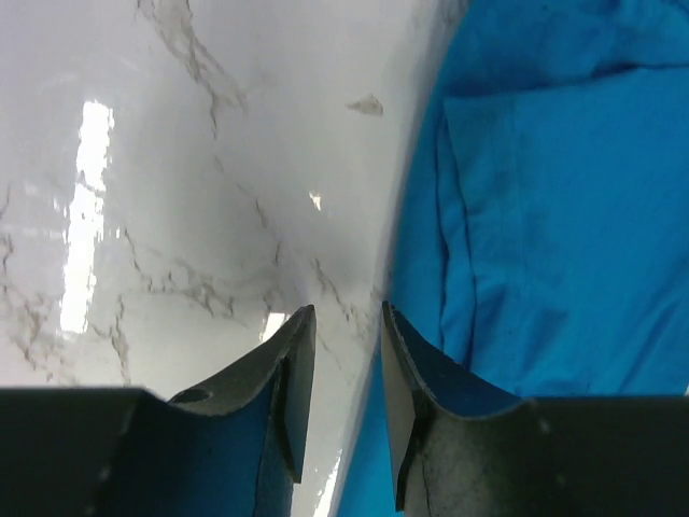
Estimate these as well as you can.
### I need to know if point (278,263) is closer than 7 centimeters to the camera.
nope

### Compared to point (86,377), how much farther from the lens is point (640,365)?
approx. 9.9 centimeters

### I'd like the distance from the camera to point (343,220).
approx. 14.3 centimeters

